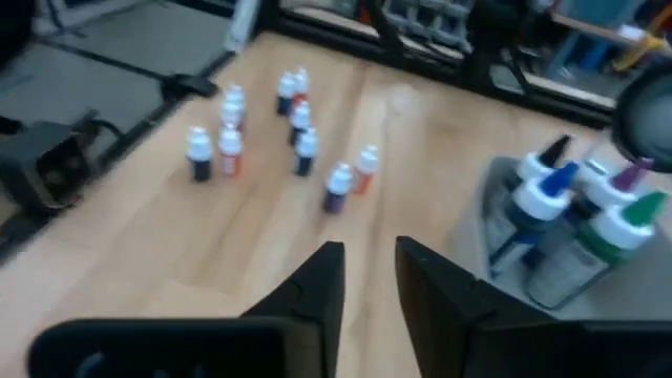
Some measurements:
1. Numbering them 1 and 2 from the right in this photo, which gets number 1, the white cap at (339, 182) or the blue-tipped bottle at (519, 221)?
the blue-tipped bottle
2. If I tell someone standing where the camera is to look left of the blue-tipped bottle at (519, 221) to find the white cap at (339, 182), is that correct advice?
yes
